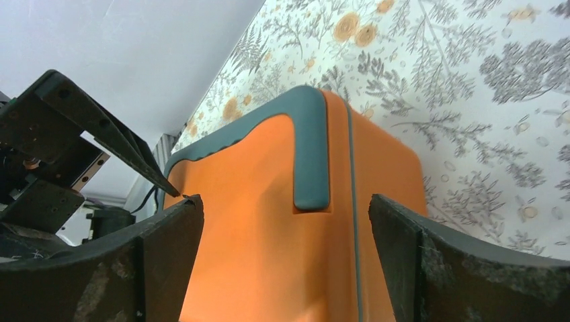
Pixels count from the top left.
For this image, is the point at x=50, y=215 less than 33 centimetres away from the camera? Yes
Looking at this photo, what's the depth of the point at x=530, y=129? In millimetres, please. The distance from the camera to the point at x=530, y=129 is 215 millimetres.
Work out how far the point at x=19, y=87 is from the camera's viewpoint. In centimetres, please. In camera coordinates, the point at x=19, y=87 has a depth of 59.4 centimetres.
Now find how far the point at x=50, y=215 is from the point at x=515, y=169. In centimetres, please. The segment joining the point at x=515, y=169 and the point at x=50, y=215 has a length of 38.1 centimetres.
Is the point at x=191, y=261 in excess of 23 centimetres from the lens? No
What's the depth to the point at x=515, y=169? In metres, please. The point at x=515, y=169 appears at a camera distance of 0.216 metres.
